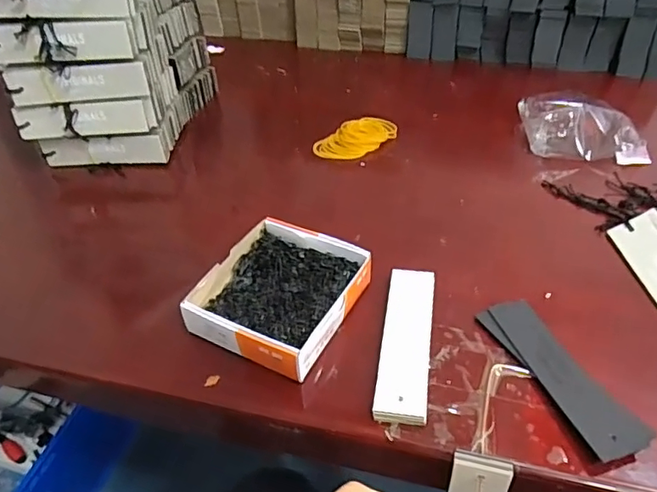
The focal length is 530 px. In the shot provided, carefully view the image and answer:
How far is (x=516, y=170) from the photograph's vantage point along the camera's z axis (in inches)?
21.41

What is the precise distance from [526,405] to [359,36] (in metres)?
0.591

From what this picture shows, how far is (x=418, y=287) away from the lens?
40.9 centimetres

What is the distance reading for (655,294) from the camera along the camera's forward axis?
1.302 feet

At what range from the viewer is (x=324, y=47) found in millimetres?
783

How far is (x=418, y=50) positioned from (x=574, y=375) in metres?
0.537

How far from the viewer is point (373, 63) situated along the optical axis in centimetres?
74.6

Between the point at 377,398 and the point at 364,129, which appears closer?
the point at 377,398

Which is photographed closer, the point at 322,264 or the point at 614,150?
the point at 322,264

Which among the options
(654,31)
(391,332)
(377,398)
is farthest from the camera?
(654,31)

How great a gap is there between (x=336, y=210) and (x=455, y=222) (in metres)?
0.109

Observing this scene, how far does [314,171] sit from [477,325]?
240 millimetres

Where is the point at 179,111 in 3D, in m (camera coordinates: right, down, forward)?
(-0.167, -0.150, 0.595)

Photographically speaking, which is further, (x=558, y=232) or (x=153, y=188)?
(x=153, y=188)

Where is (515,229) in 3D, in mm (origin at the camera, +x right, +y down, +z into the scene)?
(166, -15, 472)

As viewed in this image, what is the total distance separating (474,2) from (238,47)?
0.344 m

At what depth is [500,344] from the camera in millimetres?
372

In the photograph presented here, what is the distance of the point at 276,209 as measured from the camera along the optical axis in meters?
0.499

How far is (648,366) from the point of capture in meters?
0.362

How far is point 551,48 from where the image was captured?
69.8 cm

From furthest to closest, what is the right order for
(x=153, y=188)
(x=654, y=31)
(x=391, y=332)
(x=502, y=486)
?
(x=654, y=31) → (x=153, y=188) → (x=391, y=332) → (x=502, y=486)

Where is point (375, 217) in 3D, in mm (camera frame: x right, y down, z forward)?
(43, -26, 487)

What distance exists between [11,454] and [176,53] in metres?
0.797
